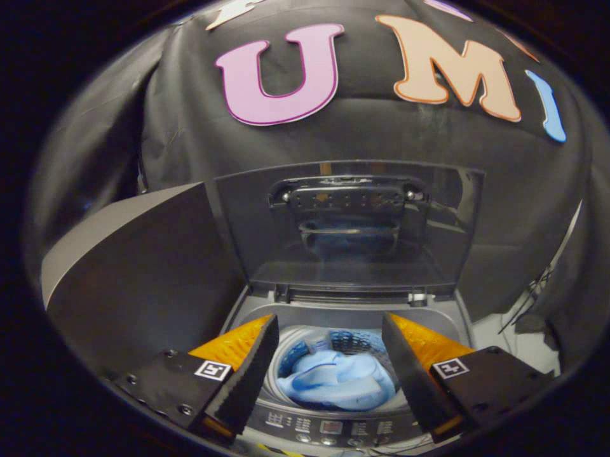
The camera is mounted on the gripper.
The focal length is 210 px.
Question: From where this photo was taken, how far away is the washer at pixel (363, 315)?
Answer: Looking through the camera, the washer at pixel (363, 315) is about 10.0 inches away.

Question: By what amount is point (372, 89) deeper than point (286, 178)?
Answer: Relative to the camera, point (372, 89) is deeper than point (286, 178) by 1.9 inches.

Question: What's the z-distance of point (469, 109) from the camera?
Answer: The camera is separated from point (469, 109) by 9.9 inches.

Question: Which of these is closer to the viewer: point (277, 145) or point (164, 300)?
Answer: For point (277, 145) versus point (164, 300), closer to the camera is point (164, 300).

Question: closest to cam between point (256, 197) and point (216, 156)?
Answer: Of point (256, 197) and point (216, 156), the camera is closer to point (256, 197).

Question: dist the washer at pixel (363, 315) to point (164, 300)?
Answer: Point (164, 300) lies at a distance from the washer at pixel (363, 315) of about 10.3 inches.

